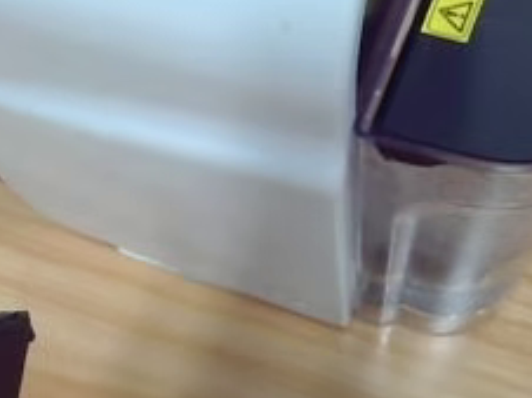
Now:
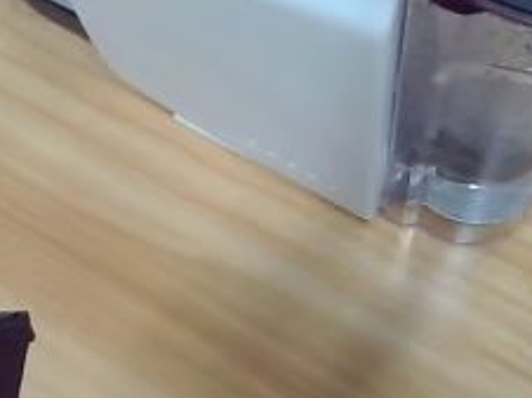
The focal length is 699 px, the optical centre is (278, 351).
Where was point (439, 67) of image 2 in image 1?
[401, 208]
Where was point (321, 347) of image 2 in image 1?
out of view
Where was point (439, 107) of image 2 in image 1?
[405, 237]
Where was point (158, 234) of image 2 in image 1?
[124, 380]
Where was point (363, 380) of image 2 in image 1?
out of view
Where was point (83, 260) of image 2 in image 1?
out of view
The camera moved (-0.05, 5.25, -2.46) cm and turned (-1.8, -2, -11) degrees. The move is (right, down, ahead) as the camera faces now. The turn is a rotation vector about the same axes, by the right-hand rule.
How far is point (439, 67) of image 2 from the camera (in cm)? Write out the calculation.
Match in image 1: (401, 208)
Lens distortion: small
Without the rotation = (401, 208) rotated by (1.8, 2, 11) degrees = (455, 213)
Parallax in y = 213 - 67 = 146 px
Pixels from centre = 213 - 351 = -138 px
Depth = (focal length * move down - pixels from centre * move ahead) / parallax = (699 * 5.25 - (-138) * (-2.46)) / 146 = (3669.75 - 339.48) / 146 = 3330.27 / 146 = 22.8 cm
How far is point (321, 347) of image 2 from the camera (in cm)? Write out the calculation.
Match in image 1: out of view, so can't triangulate
Depth by eye ≈ 34.9 cm
